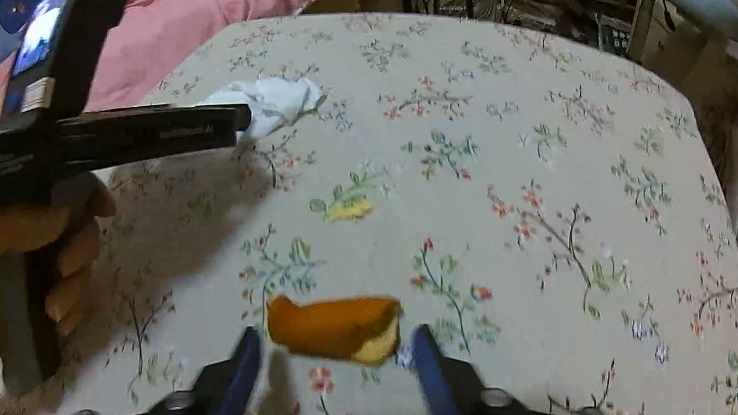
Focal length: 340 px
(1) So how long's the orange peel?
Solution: I'd guess 52 mm.
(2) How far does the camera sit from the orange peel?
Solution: Close to 118 mm.
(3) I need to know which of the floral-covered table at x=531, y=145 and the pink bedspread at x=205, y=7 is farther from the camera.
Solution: Farther: the pink bedspread
